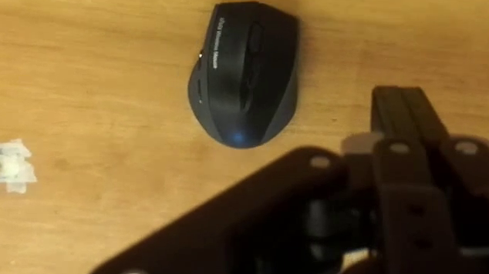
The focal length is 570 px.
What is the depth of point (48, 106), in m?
0.372
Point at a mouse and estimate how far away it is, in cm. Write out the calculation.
Location: (244, 75)
Edge pixels: (240, 148), (246, 2)
Apparent span = sqrt((246 - 240)^2 + (148 - 2)^2) = 146 px
Physical span: about 9.3 cm
Distance from the camera = focal length * physical span / apparent span = 570 * 9.3 / 146 = 36.3 cm
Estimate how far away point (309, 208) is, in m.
0.117
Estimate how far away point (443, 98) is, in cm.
39.8
